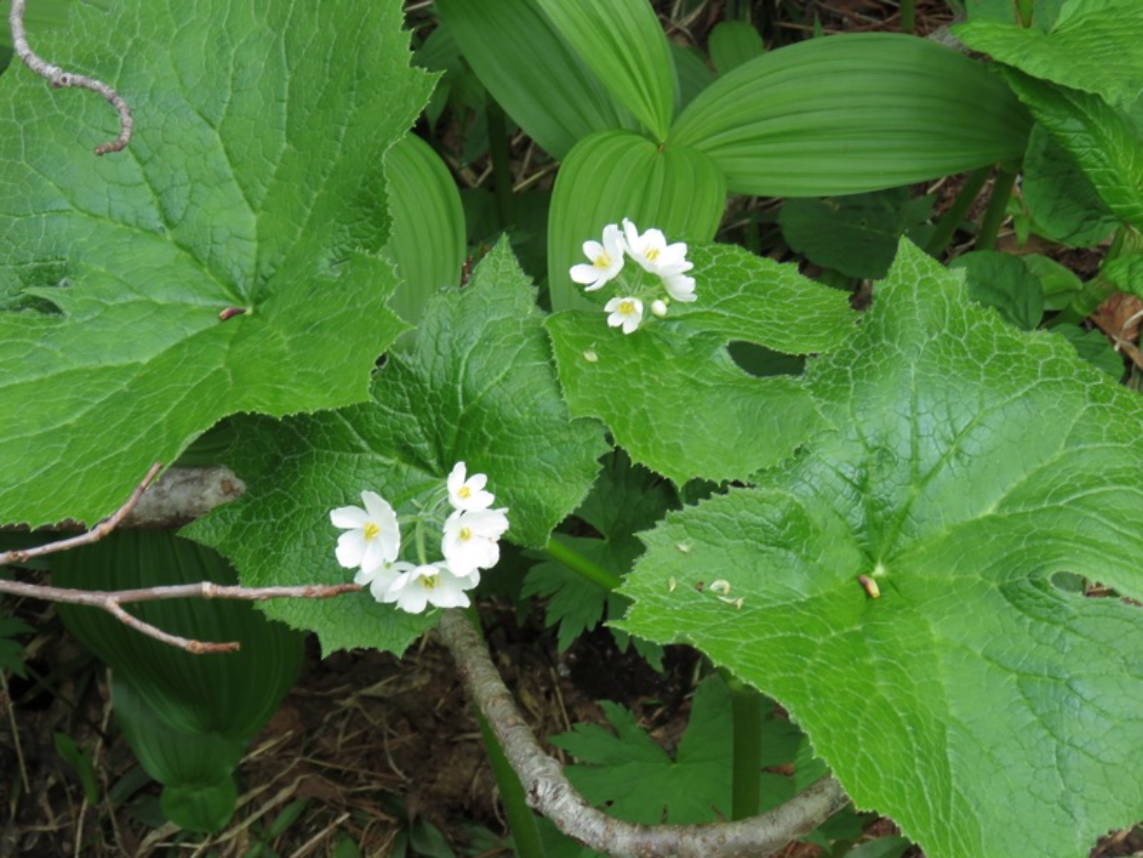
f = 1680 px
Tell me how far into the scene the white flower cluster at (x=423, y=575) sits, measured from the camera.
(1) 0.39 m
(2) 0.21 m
(1) 0.39 m
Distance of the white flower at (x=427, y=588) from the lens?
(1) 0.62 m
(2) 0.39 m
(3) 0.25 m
(2) 0.39 m
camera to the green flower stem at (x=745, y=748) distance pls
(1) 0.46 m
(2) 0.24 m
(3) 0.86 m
(1) 0.46 m
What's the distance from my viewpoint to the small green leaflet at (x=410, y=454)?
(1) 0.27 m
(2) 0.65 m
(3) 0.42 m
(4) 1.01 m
(3) 0.42 m
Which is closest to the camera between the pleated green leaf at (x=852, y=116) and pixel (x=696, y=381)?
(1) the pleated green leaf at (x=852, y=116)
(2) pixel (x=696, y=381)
(2) pixel (x=696, y=381)
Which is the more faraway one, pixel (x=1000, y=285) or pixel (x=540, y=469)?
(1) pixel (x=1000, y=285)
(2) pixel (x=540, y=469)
(1) pixel (x=1000, y=285)
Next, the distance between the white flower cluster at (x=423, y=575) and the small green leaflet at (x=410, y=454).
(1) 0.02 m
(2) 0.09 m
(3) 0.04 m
(3) 0.04 m
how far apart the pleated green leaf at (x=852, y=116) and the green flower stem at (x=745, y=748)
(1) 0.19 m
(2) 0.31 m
(1) 0.19 m
